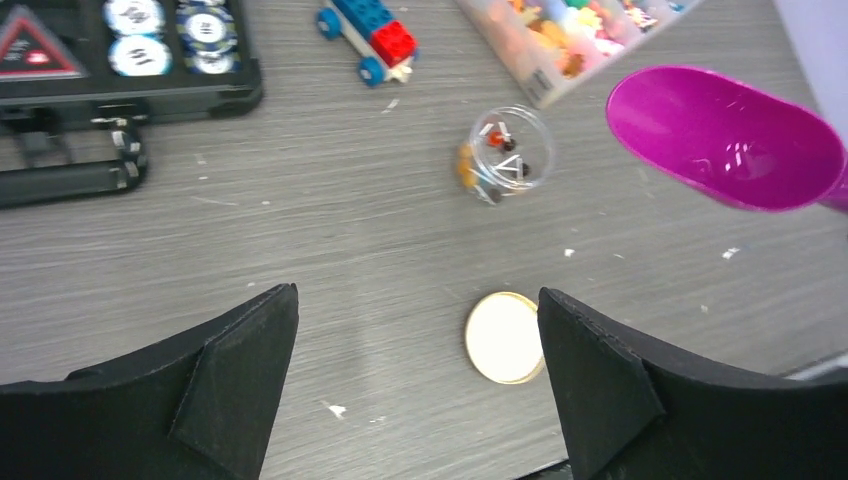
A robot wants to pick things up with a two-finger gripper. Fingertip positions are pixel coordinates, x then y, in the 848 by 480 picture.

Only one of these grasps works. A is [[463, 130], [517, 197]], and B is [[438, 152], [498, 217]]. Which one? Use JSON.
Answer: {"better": "A", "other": "slips"}

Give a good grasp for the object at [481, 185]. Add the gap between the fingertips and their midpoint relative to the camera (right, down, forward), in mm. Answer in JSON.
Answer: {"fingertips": [[459, 135], [517, 200]], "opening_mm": 90, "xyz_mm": [67, -78, 448]}

